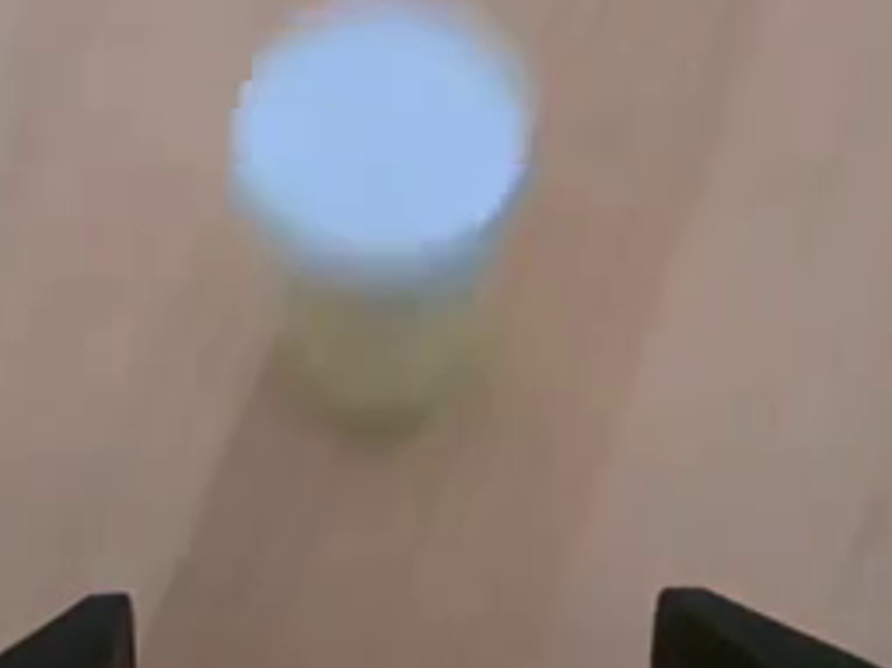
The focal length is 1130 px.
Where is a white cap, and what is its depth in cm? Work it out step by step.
Pixel: (383, 124)
Edges: (232, 141), (529, 141)
Span in pixels = 529 - 232 = 297 px
Physical span ≈ 2.4 cm
Distance from the camera = focal length * physical span / span in pixels = 1130 * 2.4 / 297 = 9.1 cm
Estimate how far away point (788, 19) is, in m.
0.156
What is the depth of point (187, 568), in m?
0.146
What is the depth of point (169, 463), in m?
0.149
